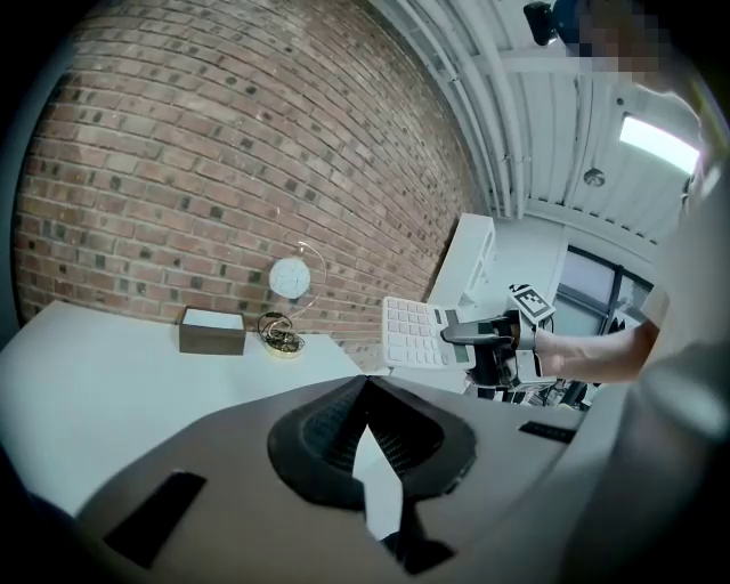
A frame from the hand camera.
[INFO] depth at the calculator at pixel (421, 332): 0.256 m
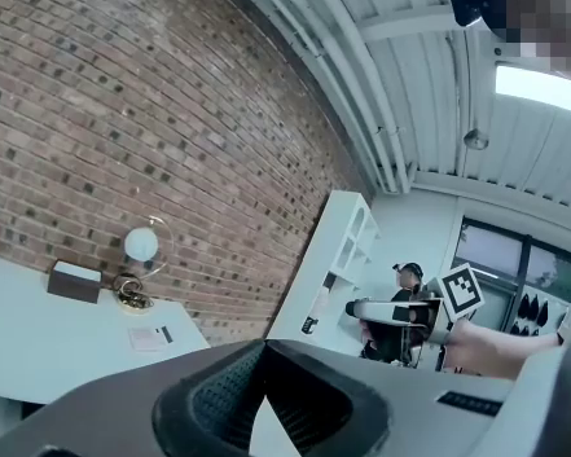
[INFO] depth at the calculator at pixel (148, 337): 0.535 m
